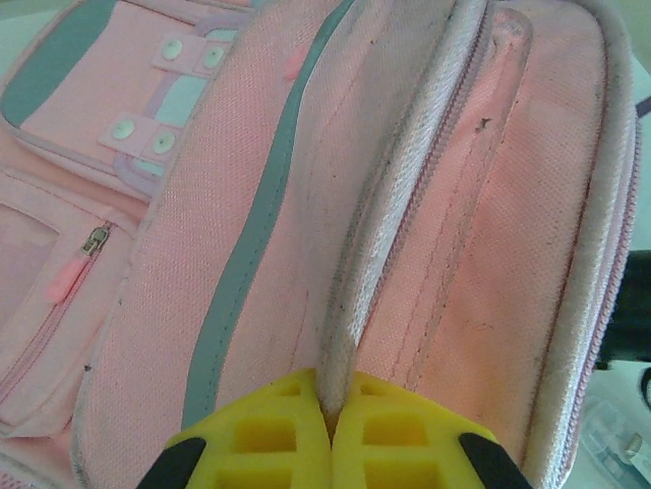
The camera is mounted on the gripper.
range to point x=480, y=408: 10 cm
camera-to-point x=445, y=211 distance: 10 cm
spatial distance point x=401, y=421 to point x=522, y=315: 4 cm
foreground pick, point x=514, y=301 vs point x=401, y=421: Point x=401, y=421
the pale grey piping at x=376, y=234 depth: 8 cm
